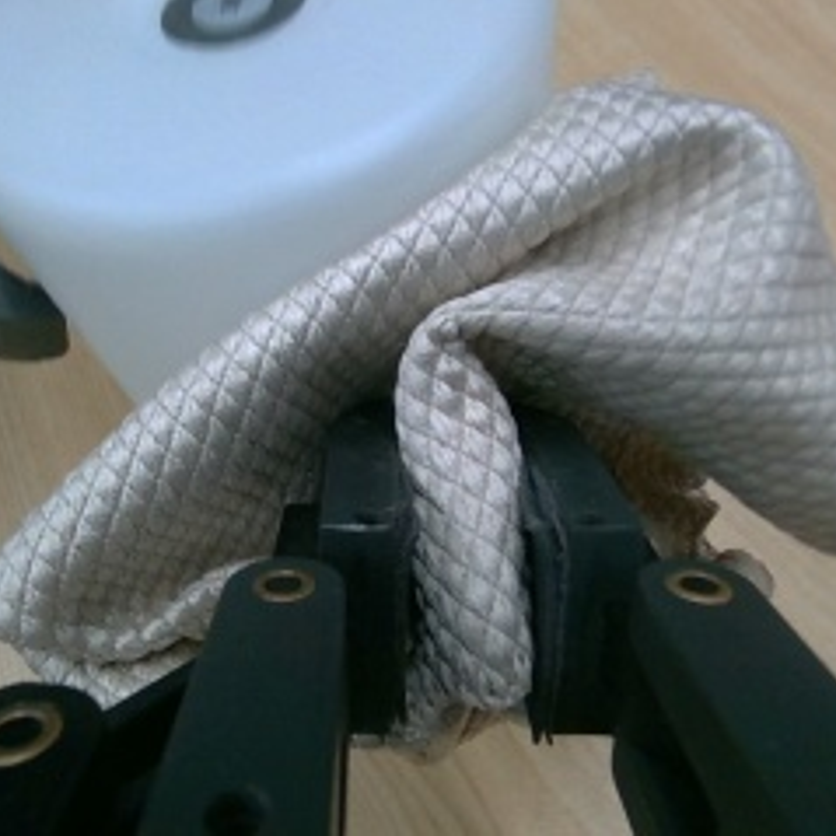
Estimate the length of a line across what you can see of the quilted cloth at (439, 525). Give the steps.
True span ~ 5.0 cm
Edges: (329, 271), (517, 704)
Apparent span = sqrt((517 - 329)**2 + (704 - 271)**2) = 472 px
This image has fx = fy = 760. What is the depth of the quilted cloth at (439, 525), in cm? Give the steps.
Depth = focal length * true span / apparent span = 760 * 5.0 / 472 = 8.1 cm
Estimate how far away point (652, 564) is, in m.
0.073
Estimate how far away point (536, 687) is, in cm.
8.1
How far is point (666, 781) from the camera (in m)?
0.067
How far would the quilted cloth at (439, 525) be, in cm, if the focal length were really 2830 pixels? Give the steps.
Depth = focal length * true span / apparent span = 2830 * 5.0 / 472 = 30.0 cm
